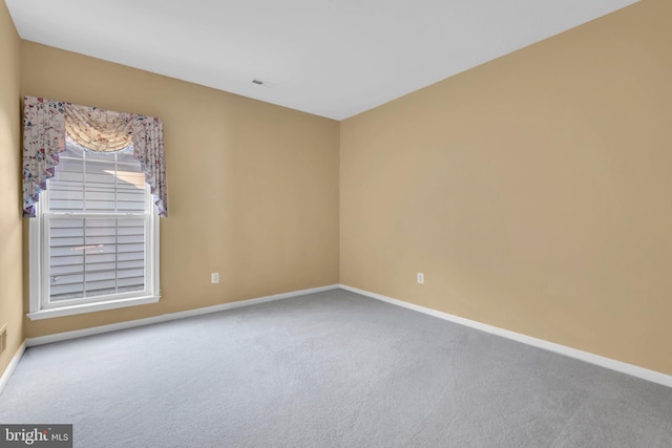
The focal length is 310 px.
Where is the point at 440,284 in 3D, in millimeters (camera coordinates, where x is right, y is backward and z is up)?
(1142, -3412, -665)

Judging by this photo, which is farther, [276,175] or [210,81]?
[276,175]

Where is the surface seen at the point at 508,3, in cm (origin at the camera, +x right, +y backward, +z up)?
(119, -215, 152)

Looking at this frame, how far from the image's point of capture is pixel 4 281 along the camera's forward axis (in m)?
2.10

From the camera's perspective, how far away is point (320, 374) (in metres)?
2.21

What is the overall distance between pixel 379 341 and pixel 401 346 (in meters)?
0.21

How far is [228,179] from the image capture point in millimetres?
3695

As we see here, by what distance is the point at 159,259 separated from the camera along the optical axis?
323 cm

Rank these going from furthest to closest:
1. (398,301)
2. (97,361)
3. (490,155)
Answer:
1. (398,301)
2. (490,155)
3. (97,361)

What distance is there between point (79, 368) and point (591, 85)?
432 centimetres

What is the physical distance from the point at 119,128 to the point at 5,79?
818 millimetres

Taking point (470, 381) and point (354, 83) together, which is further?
point (354, 83)

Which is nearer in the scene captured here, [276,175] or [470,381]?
[470,381]

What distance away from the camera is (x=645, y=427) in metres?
1.65

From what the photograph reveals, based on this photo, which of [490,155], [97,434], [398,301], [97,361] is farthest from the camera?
[398,301]

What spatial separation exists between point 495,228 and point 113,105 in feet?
12.5

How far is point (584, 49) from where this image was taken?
238 cm

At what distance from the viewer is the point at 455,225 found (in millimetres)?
3273

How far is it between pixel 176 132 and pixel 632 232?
4.08 metres

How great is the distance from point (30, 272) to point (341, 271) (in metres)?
3.42

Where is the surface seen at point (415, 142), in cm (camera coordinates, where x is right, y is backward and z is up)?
(93, -366, 96)

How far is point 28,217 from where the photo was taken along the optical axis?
2.56 m

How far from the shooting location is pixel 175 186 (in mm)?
3334
